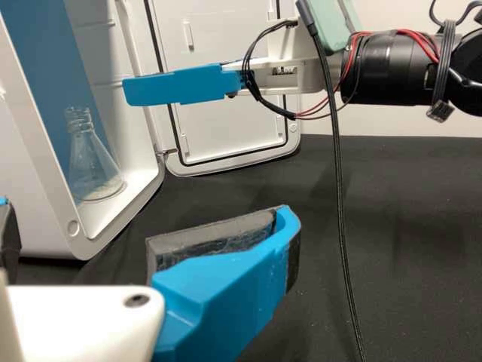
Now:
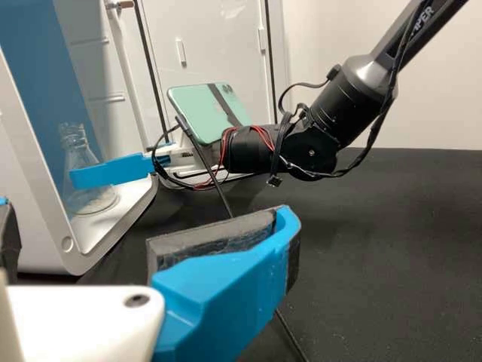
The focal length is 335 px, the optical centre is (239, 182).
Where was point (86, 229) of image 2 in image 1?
[92, 215]
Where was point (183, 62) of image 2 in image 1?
[190, 46]
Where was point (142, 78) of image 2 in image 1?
[149, 62]
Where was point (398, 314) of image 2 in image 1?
[413, 302]
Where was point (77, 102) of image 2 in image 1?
[82, 87]
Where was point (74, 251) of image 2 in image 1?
[80, 235]
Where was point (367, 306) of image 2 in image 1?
[381, 293]
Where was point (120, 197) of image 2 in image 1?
[127, 184]
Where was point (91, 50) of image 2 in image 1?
[97, 32]
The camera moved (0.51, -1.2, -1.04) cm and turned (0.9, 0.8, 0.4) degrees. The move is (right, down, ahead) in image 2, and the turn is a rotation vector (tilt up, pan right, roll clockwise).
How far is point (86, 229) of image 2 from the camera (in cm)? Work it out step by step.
In image 1: (92, 215)
Lens distortion: small
Corrected for the turn = (92, 215) rotated by (-0.9, -0.8, -0.4) degrees = (86, 222)
Parallax in y = 222 - 229 = -7 px, too small to triangulate
Depth ≈ 48.8 cm
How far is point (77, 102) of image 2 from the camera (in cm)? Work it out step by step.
In image 1: (82, 87)
Lens distortion: small
Corrected for the turn = (82, 87) rotated by (-0.9, -0.8, -0.4) degrees = (76, 93)
Parallax in y = 93 - 102 = -9 px, too small to triangulate
Depth ≈ 54.7 cm
